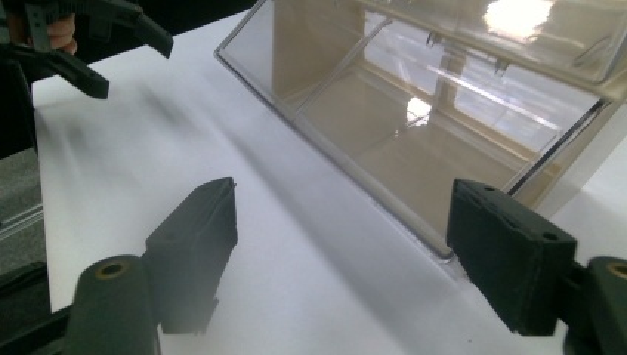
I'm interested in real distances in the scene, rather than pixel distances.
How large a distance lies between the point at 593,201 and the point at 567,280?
0.230m

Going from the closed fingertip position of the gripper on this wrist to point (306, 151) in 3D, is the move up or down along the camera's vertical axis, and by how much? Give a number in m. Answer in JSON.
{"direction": "up", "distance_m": 0.030}

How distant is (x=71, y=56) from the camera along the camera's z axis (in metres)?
0.250

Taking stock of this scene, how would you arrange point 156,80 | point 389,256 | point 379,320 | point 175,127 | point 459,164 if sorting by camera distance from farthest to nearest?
point 156,80 → point 175,127 → point 459,164 → point 389,256 → point 379,320

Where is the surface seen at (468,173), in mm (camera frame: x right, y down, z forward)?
(126, -3, 261)

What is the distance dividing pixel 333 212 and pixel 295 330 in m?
0.091

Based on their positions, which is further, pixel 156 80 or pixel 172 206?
pixel 156 80

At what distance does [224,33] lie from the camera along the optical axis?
510mm

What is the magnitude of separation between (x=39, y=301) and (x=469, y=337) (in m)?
0.416

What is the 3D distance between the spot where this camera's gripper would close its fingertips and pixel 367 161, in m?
0.176

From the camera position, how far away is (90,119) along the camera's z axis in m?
0.381

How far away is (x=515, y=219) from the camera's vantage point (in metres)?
0.073

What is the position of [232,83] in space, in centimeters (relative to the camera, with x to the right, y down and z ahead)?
(-10.0, -11.7, 40.0)

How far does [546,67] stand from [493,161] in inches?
5.28

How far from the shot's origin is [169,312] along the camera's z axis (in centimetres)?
6.9

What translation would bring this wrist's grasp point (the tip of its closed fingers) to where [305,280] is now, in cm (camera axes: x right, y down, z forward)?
(-1.4, 6.3, 10.5)

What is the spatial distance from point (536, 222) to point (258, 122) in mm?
298

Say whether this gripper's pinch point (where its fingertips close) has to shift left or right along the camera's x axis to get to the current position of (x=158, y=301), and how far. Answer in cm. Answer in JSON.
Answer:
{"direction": "left", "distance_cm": 4.2}

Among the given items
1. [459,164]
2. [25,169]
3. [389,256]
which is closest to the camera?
[389,256]

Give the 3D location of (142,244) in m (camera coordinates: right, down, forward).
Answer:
(-0.133, 0.053, 0.250)

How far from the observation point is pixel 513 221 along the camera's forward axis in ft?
0.238

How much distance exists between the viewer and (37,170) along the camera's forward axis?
1398mm

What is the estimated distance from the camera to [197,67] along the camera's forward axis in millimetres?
439

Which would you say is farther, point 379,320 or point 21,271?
point 21,271

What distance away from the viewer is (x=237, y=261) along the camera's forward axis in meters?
0.232

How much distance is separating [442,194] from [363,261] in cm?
8.5

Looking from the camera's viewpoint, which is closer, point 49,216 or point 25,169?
point 49,216
